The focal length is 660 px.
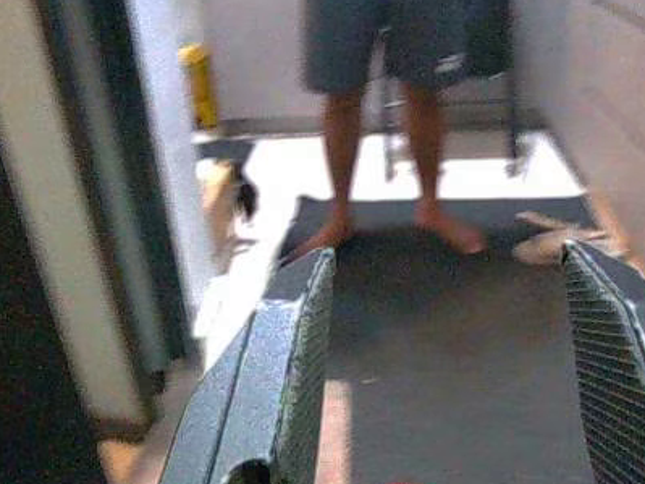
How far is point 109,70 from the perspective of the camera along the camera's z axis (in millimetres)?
1018

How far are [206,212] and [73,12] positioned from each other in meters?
0.512

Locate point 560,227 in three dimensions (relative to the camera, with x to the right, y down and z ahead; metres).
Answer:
(0.603, -0.035, 1.647)

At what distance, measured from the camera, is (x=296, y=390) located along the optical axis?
0.079 meters

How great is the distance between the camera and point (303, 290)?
0.303ft

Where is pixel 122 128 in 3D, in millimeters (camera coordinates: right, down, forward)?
(-317, -180, 1063)

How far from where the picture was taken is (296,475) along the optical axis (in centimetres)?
7.8

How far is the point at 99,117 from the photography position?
1.031m

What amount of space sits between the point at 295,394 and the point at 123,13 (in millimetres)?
1037

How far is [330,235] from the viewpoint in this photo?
1648mm

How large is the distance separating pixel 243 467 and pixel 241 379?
0.44 inches

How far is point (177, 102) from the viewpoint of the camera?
120.9 cm

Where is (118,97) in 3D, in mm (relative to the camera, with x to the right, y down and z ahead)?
(-317, -225, 1040)

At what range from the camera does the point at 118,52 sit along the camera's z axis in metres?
1.015

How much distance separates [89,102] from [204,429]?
1.027 m

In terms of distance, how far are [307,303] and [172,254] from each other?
1.133 metres

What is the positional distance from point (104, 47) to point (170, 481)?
1.032m

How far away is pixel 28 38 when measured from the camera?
89.1cm
